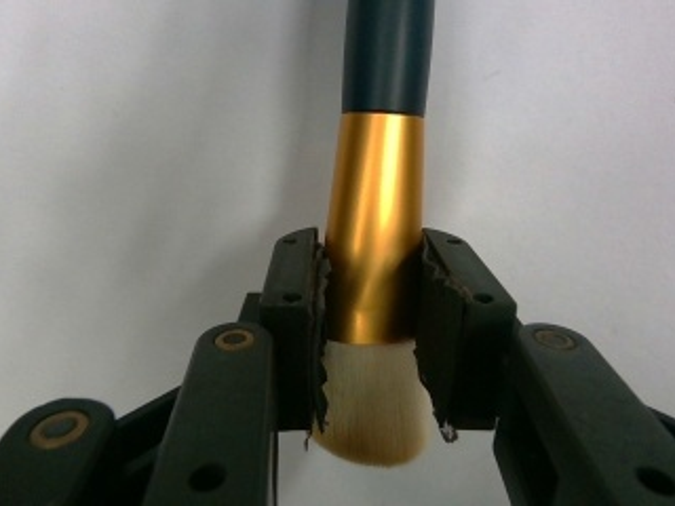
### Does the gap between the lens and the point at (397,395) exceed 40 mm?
yes

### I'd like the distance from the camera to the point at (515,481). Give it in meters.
0.071

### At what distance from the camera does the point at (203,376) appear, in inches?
2.5

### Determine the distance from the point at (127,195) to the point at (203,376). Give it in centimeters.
7.9

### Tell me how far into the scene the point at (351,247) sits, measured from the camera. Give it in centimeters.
9.4

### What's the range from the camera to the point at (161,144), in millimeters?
121

